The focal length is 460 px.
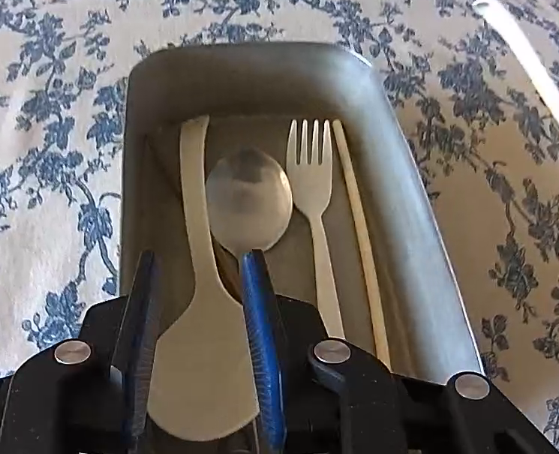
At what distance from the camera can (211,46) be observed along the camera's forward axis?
0.709 feet

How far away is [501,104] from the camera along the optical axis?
0.995ft

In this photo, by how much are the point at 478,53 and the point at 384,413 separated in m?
0.341

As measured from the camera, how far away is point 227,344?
18.2cm

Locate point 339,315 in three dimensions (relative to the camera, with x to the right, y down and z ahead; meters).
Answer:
(0.027, 0.039, 0.201)

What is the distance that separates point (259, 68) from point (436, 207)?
0.124 metres

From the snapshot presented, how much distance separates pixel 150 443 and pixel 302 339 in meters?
0.114

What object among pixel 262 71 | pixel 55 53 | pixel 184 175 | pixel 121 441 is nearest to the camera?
pixel 121 441

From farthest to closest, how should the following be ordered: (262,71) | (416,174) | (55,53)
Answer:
(55,53) → (262,71) → (416,174)

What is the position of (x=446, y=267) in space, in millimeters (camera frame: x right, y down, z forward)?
(64, 17, 169)

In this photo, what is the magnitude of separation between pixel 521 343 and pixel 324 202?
0.131 meters

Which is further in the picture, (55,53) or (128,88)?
(55,53)

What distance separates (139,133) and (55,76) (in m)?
0.109

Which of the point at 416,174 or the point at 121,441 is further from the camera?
the point at 416,174

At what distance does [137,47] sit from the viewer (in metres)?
0.286

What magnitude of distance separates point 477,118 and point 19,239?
291 mm

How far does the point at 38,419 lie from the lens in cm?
6.1

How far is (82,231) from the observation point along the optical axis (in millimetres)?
214

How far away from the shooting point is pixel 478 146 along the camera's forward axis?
278 mm

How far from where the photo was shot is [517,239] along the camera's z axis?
245mm

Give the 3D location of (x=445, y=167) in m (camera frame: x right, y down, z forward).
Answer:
(0.101, -0.032, 0.265)

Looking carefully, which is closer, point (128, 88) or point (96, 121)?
point (128, 88)

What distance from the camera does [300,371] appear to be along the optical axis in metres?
0.085
